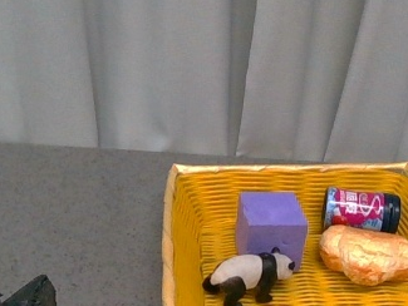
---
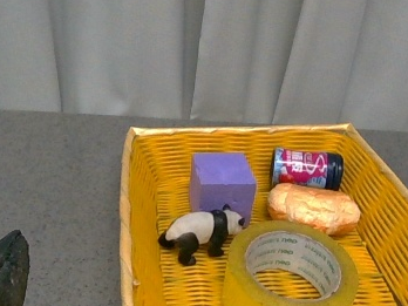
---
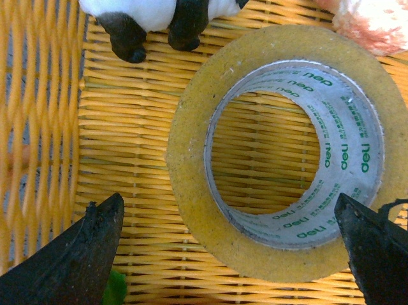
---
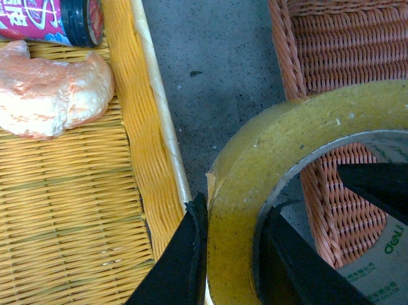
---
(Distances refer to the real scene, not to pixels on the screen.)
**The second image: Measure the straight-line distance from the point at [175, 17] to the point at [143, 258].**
approx. 35.7 cm

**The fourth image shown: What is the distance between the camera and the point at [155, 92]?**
approx. 18.4 cm

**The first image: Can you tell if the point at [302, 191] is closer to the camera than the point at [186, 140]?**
yep

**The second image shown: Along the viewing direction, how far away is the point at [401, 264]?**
approx. 46.3 cm

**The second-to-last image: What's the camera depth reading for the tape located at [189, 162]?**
approx. 10.2 cm

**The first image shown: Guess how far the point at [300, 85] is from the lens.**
approx. 67.5 cm

